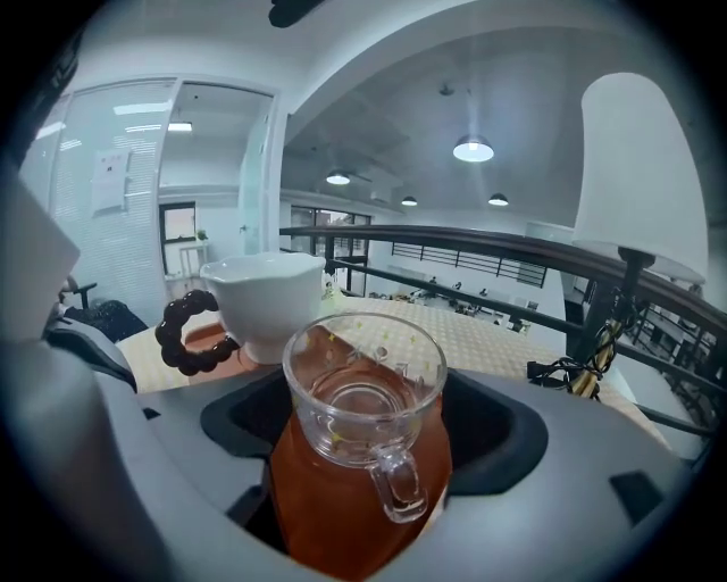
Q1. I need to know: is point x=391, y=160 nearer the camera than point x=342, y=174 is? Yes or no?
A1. no

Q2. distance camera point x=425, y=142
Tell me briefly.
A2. Somewhere near 2.84 m.

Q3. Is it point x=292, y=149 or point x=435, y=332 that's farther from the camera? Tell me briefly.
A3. It would be point x=292, y=149.

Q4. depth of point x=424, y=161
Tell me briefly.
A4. Depth: 3.52 m.

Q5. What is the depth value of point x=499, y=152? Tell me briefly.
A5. Somewhere near 2.36 m.

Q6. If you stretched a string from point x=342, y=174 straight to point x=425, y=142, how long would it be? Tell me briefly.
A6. I'd say 1.90 m.

